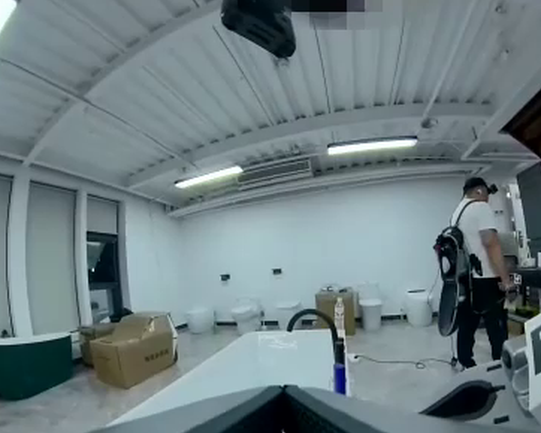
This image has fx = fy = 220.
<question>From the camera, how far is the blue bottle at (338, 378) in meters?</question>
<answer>0.47 m</answer>
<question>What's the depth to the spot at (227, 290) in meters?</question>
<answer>4.15 m</answer>
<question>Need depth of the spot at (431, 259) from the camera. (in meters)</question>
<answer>3.25 m</answer>
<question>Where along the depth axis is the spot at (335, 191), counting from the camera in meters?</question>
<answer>3.97 m</answer>
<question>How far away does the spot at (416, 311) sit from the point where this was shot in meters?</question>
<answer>2.77 m</answer>
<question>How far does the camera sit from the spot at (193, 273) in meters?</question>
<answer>4.43 m</answer>
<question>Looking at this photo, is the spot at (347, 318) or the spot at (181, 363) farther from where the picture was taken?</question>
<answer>the spot at (347, 318)</answer>
